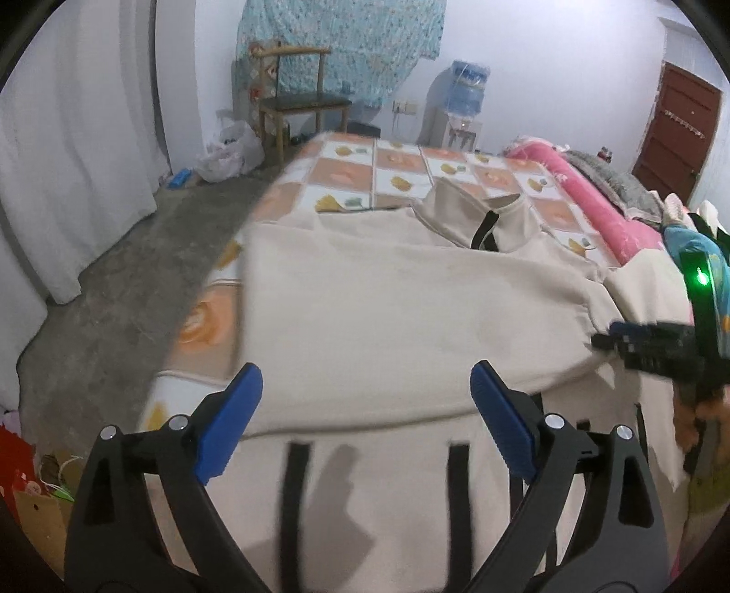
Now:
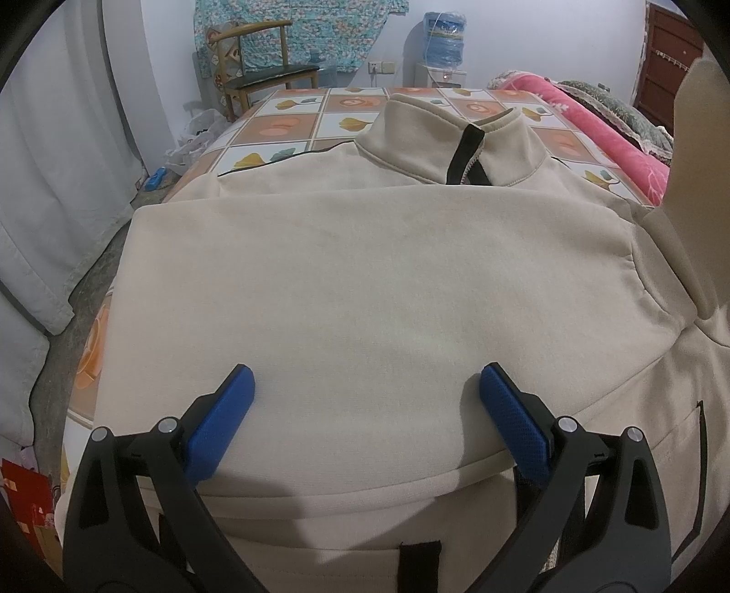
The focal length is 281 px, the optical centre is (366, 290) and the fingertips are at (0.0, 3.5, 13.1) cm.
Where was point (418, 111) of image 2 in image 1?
[459, 195]
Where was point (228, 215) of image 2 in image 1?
[337, 249]
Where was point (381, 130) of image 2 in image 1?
[432, 203]
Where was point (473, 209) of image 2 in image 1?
[489, 267]
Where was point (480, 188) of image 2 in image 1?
[492, 255]
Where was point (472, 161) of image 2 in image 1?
[488, 233]
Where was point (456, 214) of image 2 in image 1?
[478, 269]
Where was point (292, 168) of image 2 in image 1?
[371, 220]
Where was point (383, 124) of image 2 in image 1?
[434, 200]
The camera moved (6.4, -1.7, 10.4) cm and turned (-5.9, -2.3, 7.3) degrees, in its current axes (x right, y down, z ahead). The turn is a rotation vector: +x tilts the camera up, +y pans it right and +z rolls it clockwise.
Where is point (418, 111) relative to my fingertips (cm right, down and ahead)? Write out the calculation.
Match in image 1: (459, 195)
Lens distortion: large, but it mostly cancels out here
Without the rotation = (459, 195) rotated by (5.9, 2.3, -7.3) degrees = (461, 147)
Disparity in x = 461 − 418 = 43 px
Pixels from centre = 461 − 366 = 95 px
Depth = (focal length × move right − pixels from centre × move ahead) ÷ disparity = (281 × 6.4 − 95 × 10.4) ÷ 43 = (1798.4 − 988) ÷ 43 = 810.4 ÷ 43 = 18.8 cm
Right of the camera ≈ 4.1 cm
Down from the camera ≈ -14.3 cm
Offset = (right, down, depth) − fingertips = (4.1, -14.3, 18.8) − (0.0, 3.5, 13.1) = (4.1, -17.8, 5.7) cm
Is that point where the fingertips would close? no
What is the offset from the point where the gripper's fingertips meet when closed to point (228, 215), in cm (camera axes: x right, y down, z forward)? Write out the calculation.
Match in image 1: (337, 249)
Lens distortion: too large to triangulate
Depth ≈ 16.1 cm
Right of the camera ≈ -8.9 cm
Down from the camera ≈ -4.8 cm
Offset = (right, down, depth) − fingertips = (-8.9, -4.8, 16.1) − (0.0, 3.5, 13.1) = (-8.9, -8.3, 3.0) cm
Is that point where the fingertips would close? no
